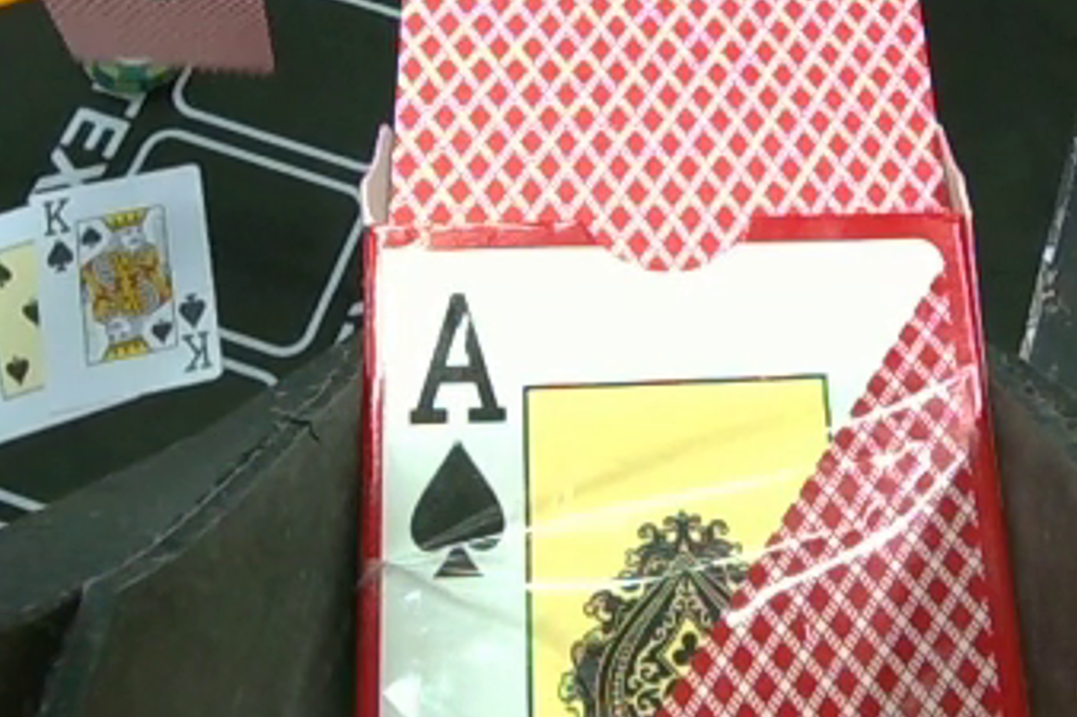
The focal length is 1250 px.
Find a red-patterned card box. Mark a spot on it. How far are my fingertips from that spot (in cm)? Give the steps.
Where the fingertips would meet: pixel (687, 369), depth ≈ 14.9 cm
Red-patterned card box: pixel (673, 129), depth ≈ 14.4 cm
Forward = object depth - fingertip depth = 14.4 - 14.9 = -0.5 cm
Right of the fingertips ≈ -0.1 cm
Down from the fingertips ≈ -2.8 cm
Distance = sqrt(forward^2 + right^2 + down^2) = sqrt((-0.5)^2 + (-0.1)^2 + (-2.8)^2) = 2.8 cm
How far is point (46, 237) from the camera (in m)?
0.472
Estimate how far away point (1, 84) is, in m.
0.495
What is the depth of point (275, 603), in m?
0.091
